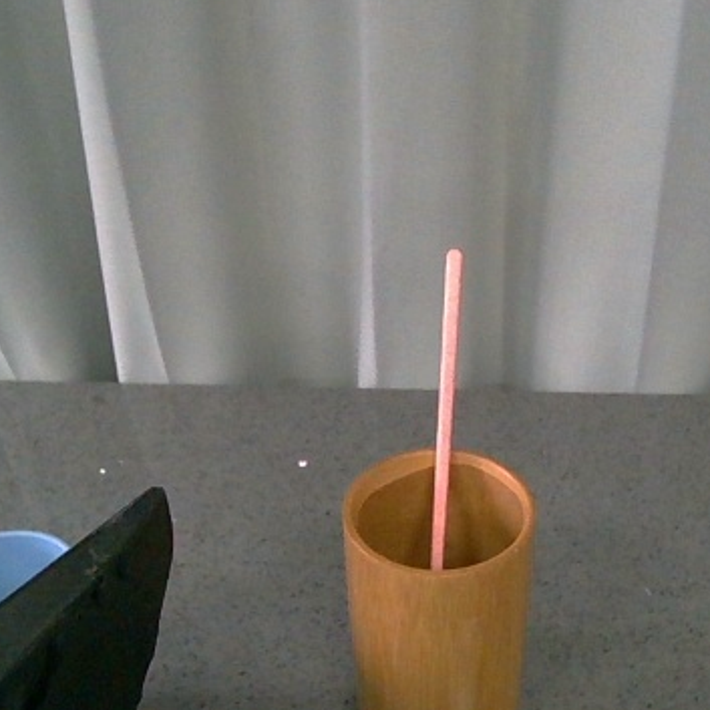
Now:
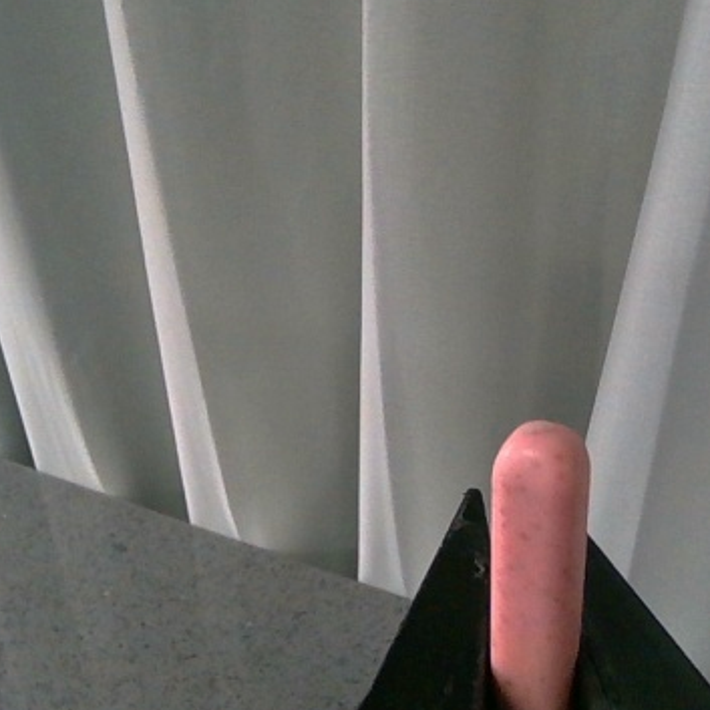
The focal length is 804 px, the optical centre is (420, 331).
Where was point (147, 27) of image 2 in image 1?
out of view
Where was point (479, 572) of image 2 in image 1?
on the gripper
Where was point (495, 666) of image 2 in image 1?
on the gripper
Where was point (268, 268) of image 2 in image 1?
out of view
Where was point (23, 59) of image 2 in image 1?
out of view
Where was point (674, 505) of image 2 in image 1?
[157, 238]
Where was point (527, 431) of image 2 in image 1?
moved
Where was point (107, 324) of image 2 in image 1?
out of view
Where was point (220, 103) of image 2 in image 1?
out of view
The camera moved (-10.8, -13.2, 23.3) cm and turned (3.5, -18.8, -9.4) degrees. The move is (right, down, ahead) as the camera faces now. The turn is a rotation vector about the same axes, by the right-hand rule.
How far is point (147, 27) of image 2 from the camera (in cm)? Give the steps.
In image 1: out of view, so can't triangulate
Estimated depth ≈ 39.0 cm
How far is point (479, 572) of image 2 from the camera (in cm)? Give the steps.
In image 1: it moves with the camera, so can't triangulate
Estimated depth ≈ 7.9 cm
